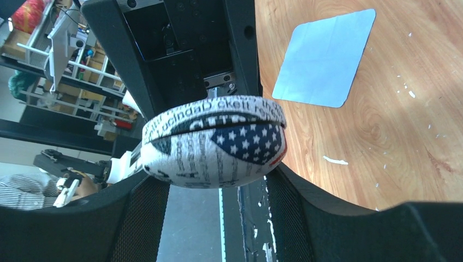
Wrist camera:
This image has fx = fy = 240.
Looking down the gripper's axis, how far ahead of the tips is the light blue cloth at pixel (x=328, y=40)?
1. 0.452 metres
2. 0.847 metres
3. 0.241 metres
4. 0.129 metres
3. 0.241 metres
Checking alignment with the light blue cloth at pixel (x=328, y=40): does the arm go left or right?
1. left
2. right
2. right
